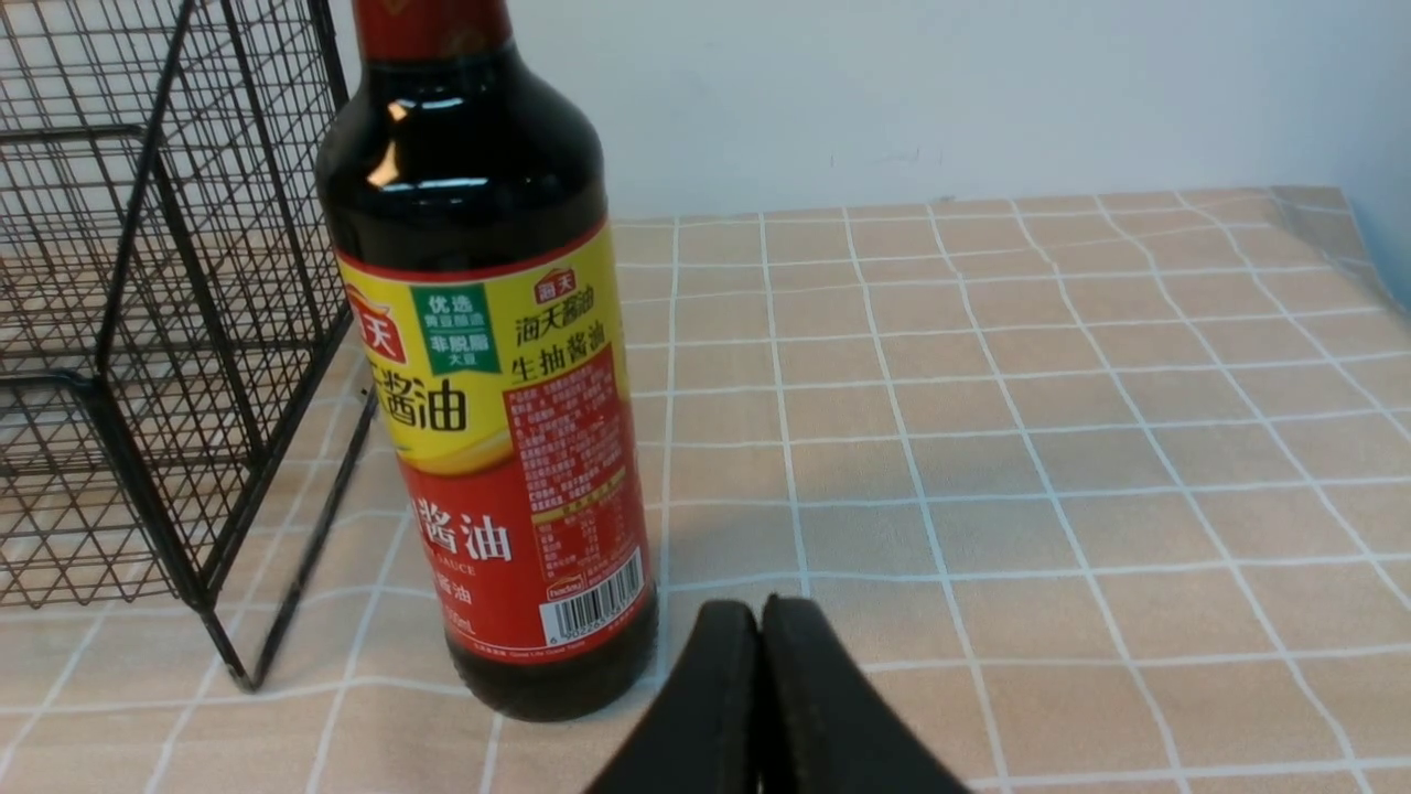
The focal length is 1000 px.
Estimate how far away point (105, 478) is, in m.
0.407
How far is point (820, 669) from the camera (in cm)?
9.6
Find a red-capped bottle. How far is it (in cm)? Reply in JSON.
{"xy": [463, 196], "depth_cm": 19.2}
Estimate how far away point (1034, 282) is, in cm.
51.6
